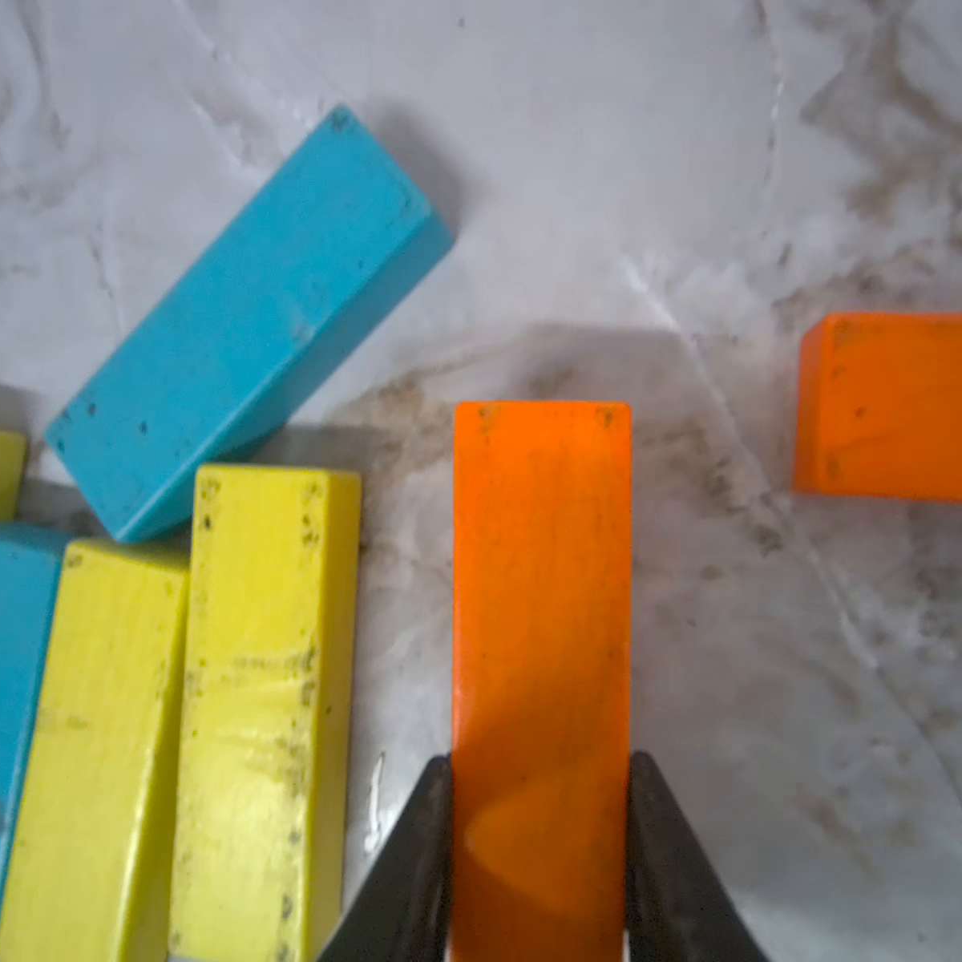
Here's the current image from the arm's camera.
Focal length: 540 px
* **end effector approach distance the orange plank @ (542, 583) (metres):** 0.007
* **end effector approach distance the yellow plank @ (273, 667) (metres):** 0.016
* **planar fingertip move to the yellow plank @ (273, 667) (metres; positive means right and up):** -0.053, +0.010
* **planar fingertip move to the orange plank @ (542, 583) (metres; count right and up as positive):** -0.001, +0.036
